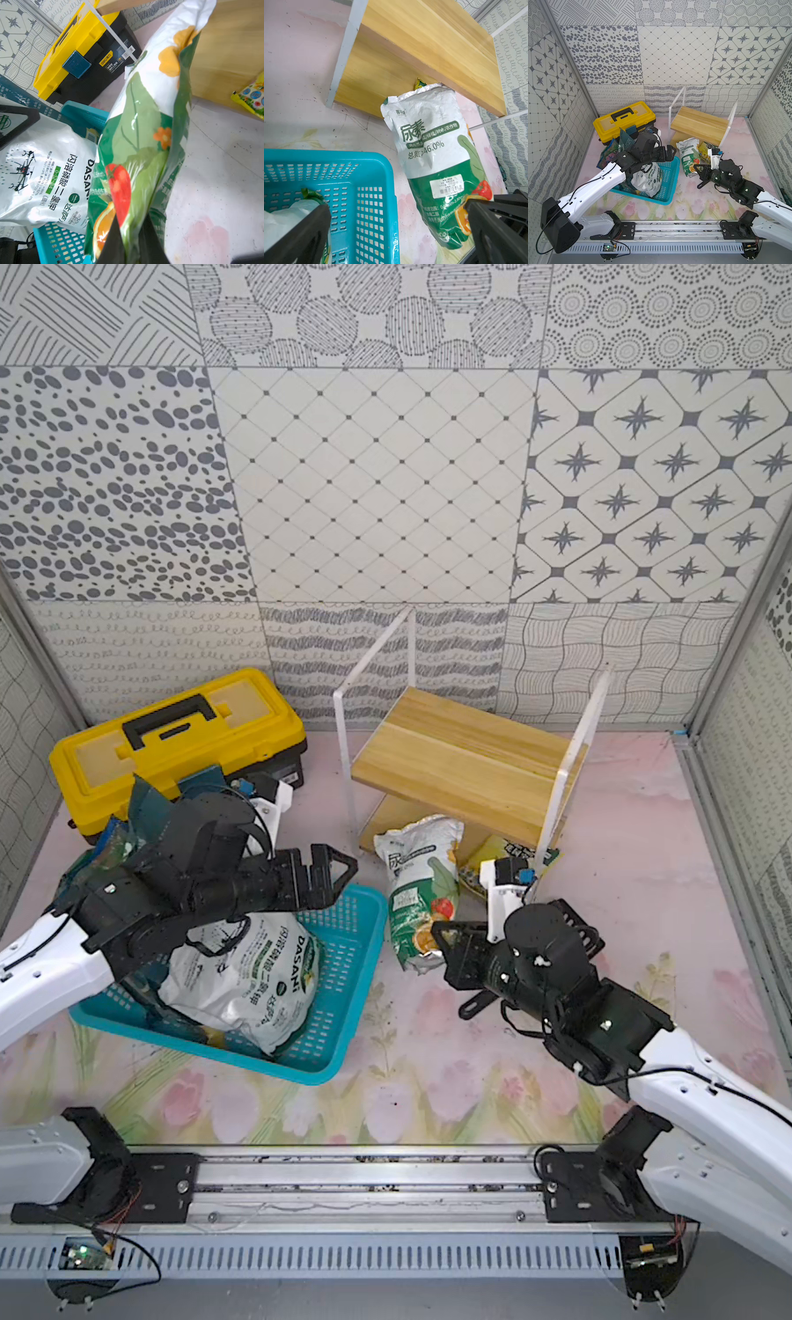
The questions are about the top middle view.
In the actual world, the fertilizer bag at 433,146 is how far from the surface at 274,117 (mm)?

About 282 mm.

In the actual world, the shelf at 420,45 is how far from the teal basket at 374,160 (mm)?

About 166 mm.

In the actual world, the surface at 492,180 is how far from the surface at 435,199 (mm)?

About 490 mm.

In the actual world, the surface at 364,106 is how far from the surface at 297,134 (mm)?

About 134 mm.

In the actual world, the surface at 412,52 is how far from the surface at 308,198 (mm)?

About 266 mm.

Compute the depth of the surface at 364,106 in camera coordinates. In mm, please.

About 325 mm.

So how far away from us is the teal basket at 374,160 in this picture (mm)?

About 231 mm.

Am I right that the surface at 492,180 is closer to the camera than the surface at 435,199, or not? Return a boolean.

False

